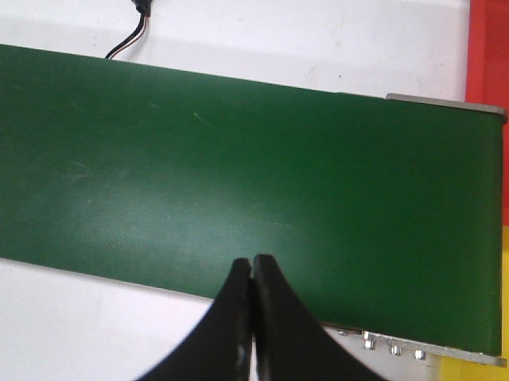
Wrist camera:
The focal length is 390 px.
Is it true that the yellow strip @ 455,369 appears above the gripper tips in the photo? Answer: no
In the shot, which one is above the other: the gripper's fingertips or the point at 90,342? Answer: the gripper's fingertips
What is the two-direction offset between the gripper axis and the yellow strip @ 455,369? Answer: 5.1 inches to the right and 5.3 inches down
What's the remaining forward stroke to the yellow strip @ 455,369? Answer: 4.0 inches
